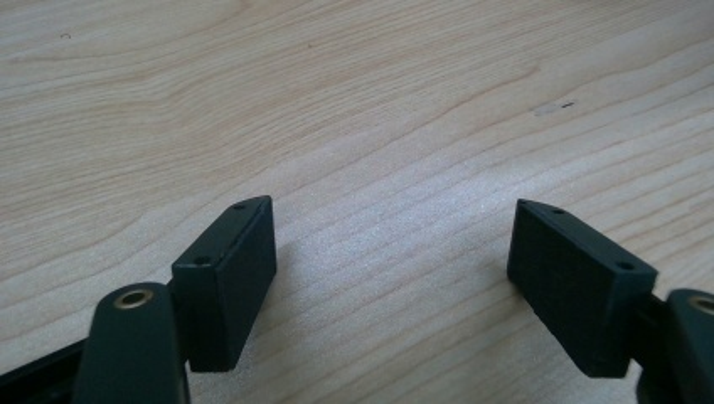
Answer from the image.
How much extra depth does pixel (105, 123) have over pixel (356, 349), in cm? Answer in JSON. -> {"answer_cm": 3.6}
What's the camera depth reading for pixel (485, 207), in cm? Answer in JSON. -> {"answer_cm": 11.6}
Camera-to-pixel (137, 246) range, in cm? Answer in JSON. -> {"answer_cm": 10.9}
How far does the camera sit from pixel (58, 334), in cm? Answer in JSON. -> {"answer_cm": 9.7}
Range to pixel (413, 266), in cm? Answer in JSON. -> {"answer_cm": 10.7}
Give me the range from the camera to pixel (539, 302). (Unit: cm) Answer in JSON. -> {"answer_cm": 8.1}
